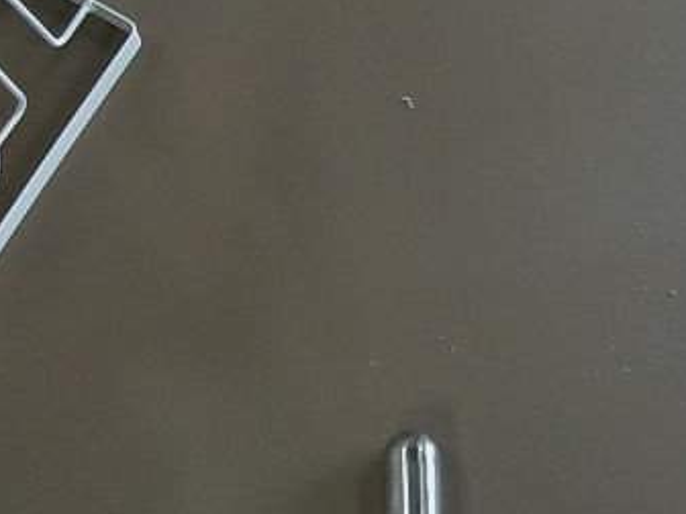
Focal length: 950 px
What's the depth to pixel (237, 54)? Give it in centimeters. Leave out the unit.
44.3
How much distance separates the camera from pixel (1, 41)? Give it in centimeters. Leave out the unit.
43.8
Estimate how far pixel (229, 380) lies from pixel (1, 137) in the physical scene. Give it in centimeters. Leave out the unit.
14.8
